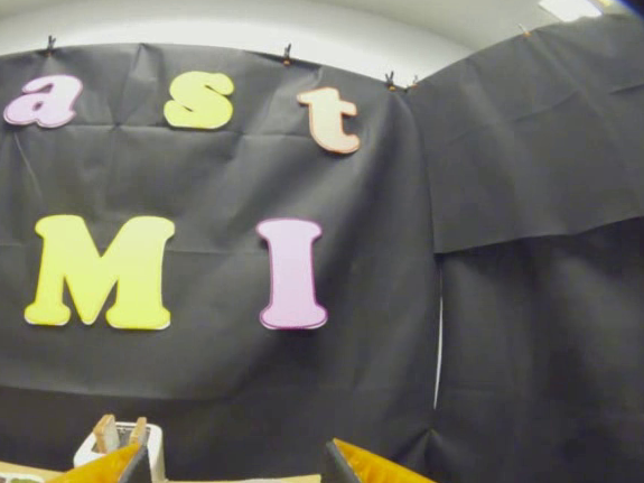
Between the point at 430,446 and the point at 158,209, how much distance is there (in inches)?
41.48

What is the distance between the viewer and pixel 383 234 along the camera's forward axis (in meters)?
1.015

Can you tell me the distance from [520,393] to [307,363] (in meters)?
0.548

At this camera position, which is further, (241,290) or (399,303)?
(399,303)

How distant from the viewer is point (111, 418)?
43.9 cm

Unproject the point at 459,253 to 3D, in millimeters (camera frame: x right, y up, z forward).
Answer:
(396, -22, 975)

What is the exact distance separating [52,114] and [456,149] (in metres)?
1.186

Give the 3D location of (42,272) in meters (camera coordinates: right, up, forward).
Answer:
(-0.641, -0.054, 0.647)

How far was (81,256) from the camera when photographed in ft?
2.316

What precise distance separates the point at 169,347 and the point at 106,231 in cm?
35.7

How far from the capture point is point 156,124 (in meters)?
0.886

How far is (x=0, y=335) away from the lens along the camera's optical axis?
54.3cm

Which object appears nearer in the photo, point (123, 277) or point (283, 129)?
point (123, 277)

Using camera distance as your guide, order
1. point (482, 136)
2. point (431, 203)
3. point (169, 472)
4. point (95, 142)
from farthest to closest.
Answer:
point (431, 203)
point (482, 136)
point (95, 142)
point (169, 472)

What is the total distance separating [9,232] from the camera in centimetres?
62.4

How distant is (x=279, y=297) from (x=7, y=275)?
0.672 m

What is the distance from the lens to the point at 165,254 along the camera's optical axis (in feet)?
2.576

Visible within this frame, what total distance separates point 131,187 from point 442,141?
95.2 centimetres

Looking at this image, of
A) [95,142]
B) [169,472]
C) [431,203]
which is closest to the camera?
[169,472]

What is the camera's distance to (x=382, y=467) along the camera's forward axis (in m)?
0.108

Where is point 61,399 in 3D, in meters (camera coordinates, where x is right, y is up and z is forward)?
(-0.570, -0.384, 0.565)

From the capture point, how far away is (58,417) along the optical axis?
1.790ft

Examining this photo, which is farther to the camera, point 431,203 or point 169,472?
point 431,203
